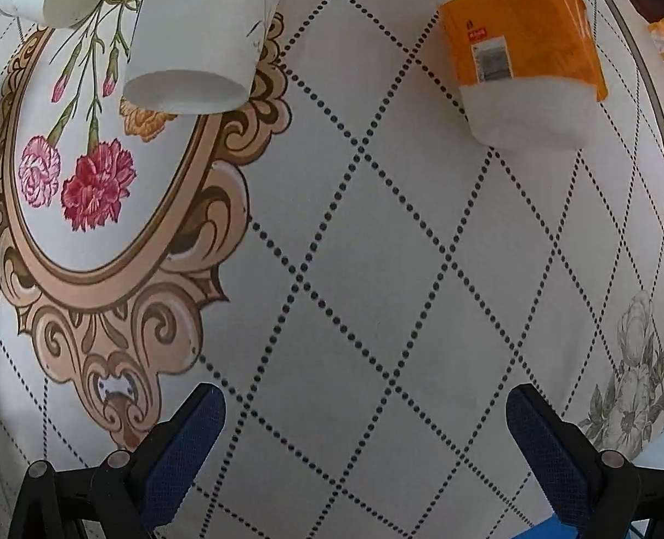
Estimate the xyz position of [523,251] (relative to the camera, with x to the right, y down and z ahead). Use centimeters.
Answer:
(15.6, -1.7, 24.6)

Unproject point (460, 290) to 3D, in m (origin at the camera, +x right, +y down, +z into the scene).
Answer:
(0.095, 0.015, 0.238)

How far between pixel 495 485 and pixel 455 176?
0.29 m

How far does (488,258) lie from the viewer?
0.24 m

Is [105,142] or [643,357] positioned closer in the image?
[105,142]

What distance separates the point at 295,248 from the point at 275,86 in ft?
0.37

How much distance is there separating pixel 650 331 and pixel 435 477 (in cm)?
35.0

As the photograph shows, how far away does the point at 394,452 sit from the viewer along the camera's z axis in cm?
23.6

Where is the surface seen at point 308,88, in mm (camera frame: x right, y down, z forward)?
(-19, -125, 210)

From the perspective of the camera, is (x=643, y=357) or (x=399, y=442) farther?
(x=643, y=357)

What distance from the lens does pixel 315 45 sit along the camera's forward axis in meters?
0.21

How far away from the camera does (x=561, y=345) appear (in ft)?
0.86

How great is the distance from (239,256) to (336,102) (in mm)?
121

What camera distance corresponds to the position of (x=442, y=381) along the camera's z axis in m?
0.24

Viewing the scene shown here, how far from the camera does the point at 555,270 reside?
25.5 cm

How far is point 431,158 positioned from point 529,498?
0.37 metres

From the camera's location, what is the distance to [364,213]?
8.72 inches

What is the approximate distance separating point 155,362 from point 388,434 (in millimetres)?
177

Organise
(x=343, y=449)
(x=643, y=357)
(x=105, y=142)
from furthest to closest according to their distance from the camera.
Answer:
(x=643, y=357)
(x=343, y=449)
(x=105, y=142)

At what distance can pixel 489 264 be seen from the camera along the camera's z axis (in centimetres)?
24.1

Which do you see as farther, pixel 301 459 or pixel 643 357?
pixel 643 357

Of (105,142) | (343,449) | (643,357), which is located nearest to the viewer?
(105,142)

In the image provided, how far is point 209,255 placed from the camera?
0.662 ft
